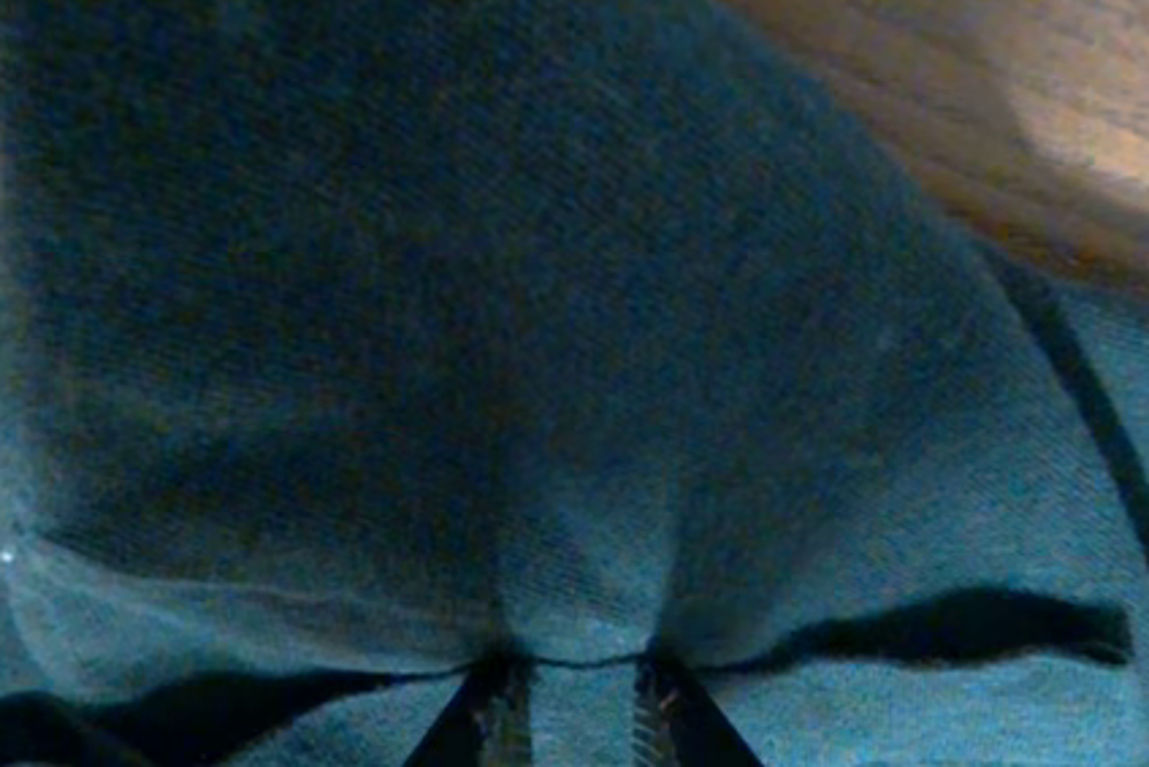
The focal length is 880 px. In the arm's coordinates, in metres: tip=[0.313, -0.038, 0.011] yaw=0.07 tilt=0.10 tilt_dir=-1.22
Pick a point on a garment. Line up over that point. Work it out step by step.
Garment: pixel (570, 472)
Going straight down, the gripper lands at: (570, 678)
Error right in the image ≈ 0.000 m
Error up in the image ≈ 0.027 m
Image right, in the arm's axes = (cos(yaw), sin(yaw)) = (cos(0.07), sin(0.07)) = (0.998, 0.070)
Image up, in the arm's axes = (-sin(yaw), cos(yaw)) = (-0.070, 0.998)
Move = error right * image right + error up * image up = 0.000 * (0.998, 0.070) + 0.027 * (-0.070, 0.998) = (-0.002, 0.027) m
Target = tip + move = (0.313, -0.038) + (-0.002, 0.027) = (0.311, -0.011) m
Distance to move = sqrt((-0.002)^2 + 0.027^2) = 0.027 m
Lined up before the move (within 0.02 m)? 0.027 >= 0.02, so no
